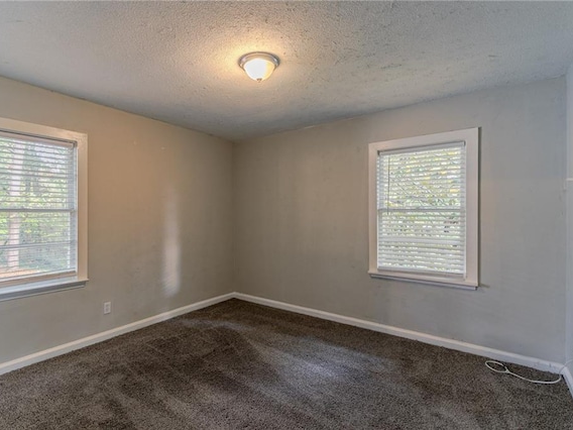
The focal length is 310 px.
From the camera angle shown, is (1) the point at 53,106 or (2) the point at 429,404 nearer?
(2) the point at 429,404

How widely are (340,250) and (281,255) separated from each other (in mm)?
899

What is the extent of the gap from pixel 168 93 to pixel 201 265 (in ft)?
7.66

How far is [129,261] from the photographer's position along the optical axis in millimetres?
3372

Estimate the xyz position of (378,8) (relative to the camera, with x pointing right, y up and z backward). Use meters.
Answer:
(0.50, 1.13, -1.72)

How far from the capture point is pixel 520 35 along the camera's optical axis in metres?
2.02

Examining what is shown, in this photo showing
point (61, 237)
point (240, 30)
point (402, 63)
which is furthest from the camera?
point (61, 237)

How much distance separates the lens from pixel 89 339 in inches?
118

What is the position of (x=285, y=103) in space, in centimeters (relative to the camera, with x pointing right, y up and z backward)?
(-1, 113, -316)

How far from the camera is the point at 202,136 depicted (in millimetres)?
4246

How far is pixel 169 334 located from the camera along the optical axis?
3.29 metres

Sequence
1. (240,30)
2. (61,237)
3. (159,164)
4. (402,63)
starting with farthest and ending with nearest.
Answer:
(159,164) → (61,237) → (402,63) → (240,30)

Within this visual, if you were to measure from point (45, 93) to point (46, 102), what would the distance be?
8cm

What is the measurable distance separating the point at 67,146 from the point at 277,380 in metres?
2.82

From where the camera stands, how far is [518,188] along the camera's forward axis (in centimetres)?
276

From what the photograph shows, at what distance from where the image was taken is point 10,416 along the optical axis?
1935mm

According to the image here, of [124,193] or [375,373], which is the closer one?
[375,373]

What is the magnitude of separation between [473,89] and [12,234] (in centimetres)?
422

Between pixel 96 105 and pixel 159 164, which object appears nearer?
pixel 96 105

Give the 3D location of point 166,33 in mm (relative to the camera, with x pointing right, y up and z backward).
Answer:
(-744, 1123, -1889)

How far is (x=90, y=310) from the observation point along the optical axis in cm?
302

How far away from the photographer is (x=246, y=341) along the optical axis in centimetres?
317

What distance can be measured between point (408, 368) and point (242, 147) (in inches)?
138
